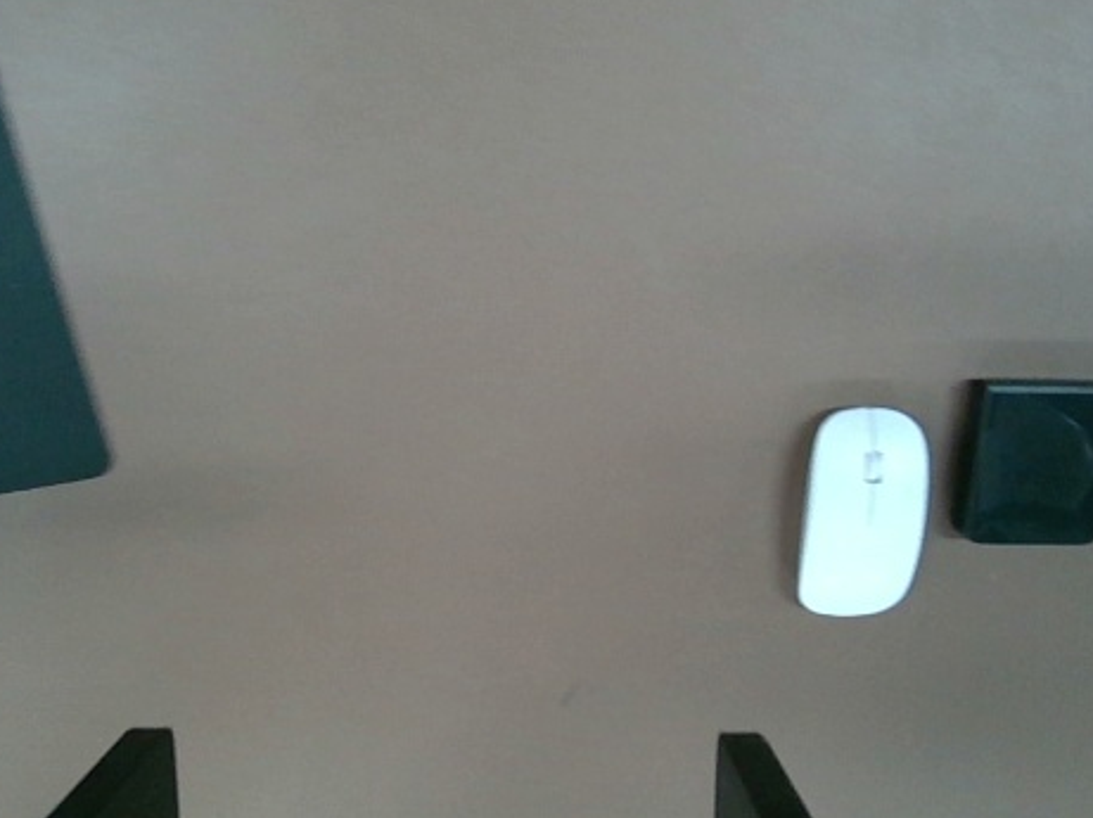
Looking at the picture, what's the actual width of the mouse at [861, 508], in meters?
0.061 m

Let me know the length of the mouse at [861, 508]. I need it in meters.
0.110 m

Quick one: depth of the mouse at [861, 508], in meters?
0.451 m

